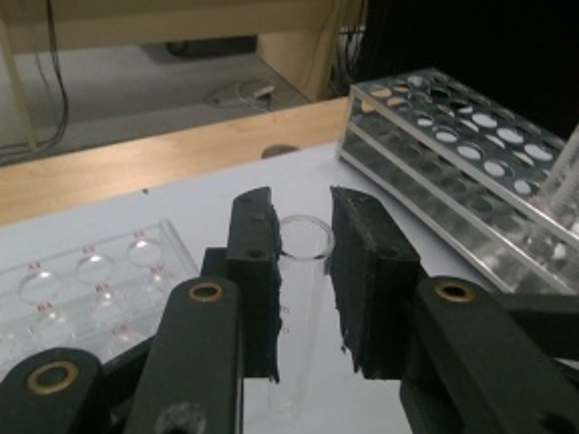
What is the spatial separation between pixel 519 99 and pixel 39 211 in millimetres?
1113

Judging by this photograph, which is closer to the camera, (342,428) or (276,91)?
(342,428)

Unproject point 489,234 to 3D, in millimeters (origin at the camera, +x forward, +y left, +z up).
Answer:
(304, -134, -12)

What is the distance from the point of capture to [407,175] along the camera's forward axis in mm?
365

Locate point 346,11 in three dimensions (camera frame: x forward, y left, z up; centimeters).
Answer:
(165.8, -21.3, 77.4)

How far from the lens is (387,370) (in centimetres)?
8.6

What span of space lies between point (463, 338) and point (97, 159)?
39.5 cm

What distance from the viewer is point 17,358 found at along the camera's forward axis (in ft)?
0.511

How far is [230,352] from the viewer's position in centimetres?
5.8

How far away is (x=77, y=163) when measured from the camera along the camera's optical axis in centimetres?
38.5

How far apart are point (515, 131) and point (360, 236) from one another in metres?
0.307

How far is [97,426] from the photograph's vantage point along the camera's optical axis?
5.6cm

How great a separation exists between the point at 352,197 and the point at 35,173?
355mm

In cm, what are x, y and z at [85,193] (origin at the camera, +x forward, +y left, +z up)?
(35.8, 17.3, 2.0)

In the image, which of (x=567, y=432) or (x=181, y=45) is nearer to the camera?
(x=567, y=432)

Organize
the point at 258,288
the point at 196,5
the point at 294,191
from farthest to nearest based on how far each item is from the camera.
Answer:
the point at 196,5 > the point at 294,191 > the point at 258,288

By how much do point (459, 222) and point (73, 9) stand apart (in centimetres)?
130.6

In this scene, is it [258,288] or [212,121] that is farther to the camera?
[212,121]

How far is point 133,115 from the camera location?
1.678 meters

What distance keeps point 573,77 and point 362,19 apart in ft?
3.043

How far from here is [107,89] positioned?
1.814 metres

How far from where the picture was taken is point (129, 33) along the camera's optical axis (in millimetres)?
1351

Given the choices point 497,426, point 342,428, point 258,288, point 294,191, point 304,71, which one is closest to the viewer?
point 497,426
